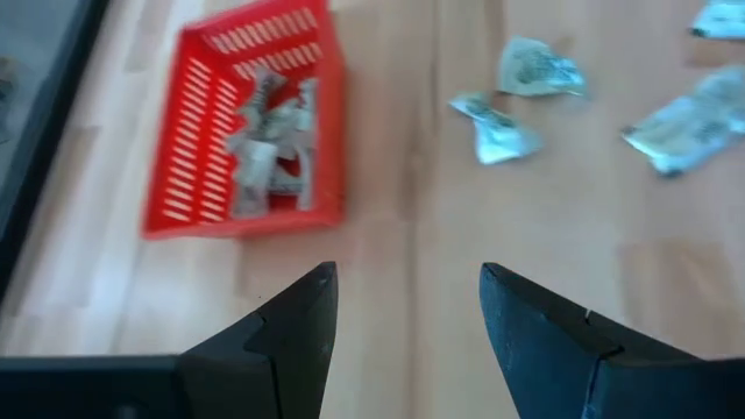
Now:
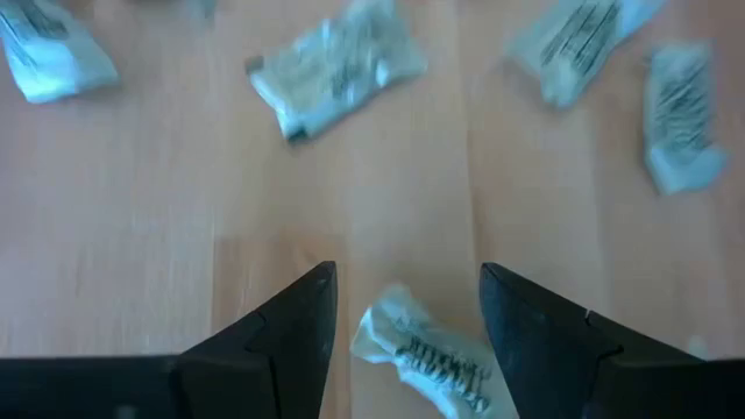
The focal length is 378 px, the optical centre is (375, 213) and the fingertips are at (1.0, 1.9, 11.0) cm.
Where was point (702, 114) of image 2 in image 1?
out of view
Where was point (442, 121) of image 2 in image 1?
out of view
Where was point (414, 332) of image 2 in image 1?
out of view
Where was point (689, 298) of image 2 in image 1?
out of view
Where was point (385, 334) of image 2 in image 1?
out of view
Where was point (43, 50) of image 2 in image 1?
[504, 135]
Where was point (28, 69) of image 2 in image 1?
[491, 146]
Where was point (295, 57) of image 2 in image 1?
[660, 122]
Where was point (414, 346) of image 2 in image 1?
out of view
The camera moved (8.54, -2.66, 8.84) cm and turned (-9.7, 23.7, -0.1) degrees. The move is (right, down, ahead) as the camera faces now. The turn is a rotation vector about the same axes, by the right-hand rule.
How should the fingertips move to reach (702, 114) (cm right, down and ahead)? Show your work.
In image 1: out of view, so can't triangulate
Estimated depth ≈ 13.1 cm
Right of the camera ≈ 11.5 cm
Down from the camera ≈ -3.5 cm
Offset = (right, down, depth) - fingertips = (11.5, -3.5, 13.1) - (1.0, 1.9, 11.0) = (10.5, -5.4, 2.1) cm
Between the fingers? no
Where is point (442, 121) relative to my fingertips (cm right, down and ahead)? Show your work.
In image 1: out of view, so can't triangulate
Estimated depth ≈ 13.4 cm
Right of the camera = (x - centre x) * depth / focal length = (442 - 375) * 13.4 / 378 = 2.4 cm
Down from the camera = (y - centre y) * depth / focal length = (121 - 213) * 13.4 / 378 = -3.3 cm
Offset = (right, down, depth) - fingertips = (2.4, -3.3, 13.4) - (1.0, 1.9, 11.0) = (1.4, -5.2, 2.4) cm
Between the fingers? no
